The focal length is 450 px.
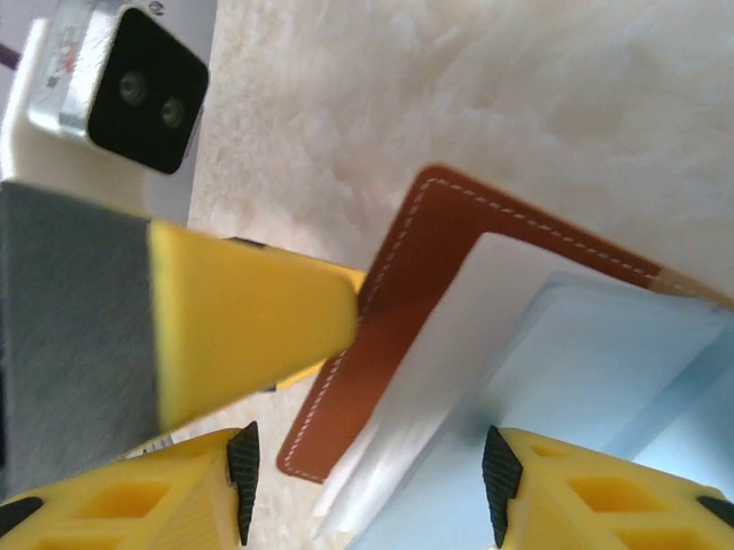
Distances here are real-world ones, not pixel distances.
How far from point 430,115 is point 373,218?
5.4cm

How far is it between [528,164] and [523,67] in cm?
3.4

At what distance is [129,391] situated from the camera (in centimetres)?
7.5

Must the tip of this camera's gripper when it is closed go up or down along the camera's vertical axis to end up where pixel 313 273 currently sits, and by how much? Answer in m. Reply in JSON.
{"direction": "up", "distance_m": 0.037}

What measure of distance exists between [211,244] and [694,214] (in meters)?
0.113

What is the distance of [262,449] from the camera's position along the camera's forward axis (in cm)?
30.0

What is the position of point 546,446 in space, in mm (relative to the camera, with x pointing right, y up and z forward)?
(32, -30, 80)

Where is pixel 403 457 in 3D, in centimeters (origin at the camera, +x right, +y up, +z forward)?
(0.9, -4.3, 10.9)

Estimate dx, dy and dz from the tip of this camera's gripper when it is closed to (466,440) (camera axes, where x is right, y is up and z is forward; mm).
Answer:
(21, 0, 6)

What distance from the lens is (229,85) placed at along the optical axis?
396 millimetres

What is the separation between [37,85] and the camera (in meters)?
0.130

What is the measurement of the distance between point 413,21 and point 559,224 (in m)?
0.142

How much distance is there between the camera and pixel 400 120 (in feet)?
0.666

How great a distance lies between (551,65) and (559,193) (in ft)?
0.138

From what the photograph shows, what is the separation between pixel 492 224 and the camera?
0.339ft

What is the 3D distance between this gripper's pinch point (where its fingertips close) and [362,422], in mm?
36

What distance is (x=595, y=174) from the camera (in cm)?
13.0

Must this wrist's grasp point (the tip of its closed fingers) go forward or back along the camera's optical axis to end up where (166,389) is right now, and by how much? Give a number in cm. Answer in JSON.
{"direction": "back", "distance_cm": 2.0}

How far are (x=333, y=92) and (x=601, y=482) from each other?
23.4 cm

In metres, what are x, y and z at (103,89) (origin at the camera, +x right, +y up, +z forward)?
(-0.075, 0.054, 0.127)

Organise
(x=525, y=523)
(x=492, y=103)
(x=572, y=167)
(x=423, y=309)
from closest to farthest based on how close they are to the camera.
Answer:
(x=525, y=523)
(x=423, y=309)
(x=572, y=167)
(x=492, y=103)

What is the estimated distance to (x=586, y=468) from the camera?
0.071 metres

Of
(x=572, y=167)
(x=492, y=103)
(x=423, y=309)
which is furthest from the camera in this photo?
(x=492, y=103)

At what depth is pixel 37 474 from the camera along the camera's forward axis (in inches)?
3.02

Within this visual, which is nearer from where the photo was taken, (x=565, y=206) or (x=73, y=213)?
(x=73, y=213)

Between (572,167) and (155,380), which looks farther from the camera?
(572,167)

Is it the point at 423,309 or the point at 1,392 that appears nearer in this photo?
the point at 1,392
